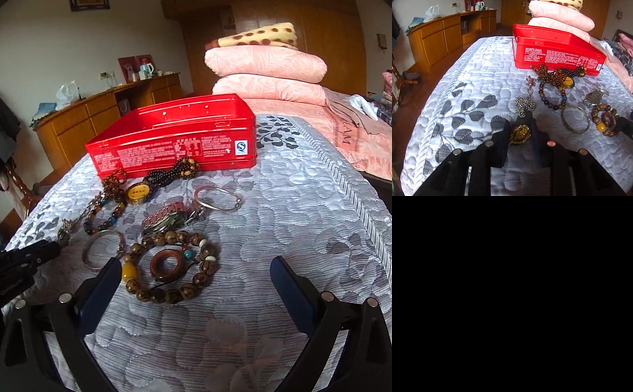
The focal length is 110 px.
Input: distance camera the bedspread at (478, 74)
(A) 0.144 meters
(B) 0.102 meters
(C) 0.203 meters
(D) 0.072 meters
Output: C
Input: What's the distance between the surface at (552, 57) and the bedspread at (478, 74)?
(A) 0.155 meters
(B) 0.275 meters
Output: A
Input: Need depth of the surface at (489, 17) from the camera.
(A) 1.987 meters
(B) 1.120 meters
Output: A
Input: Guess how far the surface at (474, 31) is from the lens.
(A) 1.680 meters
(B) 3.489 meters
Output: A
